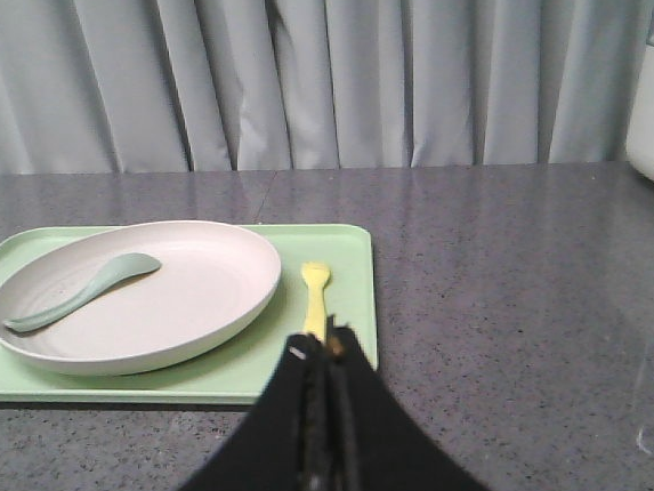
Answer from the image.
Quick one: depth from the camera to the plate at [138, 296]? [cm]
Roughly 48.1 centimetres
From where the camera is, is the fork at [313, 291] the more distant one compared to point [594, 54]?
No
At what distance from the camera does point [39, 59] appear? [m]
Roughly 0.768 metres
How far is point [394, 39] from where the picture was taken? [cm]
Roughly 74.0 centimetres
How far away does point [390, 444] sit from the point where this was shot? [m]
Roughly 0.075 metres
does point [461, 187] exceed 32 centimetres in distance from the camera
Yes
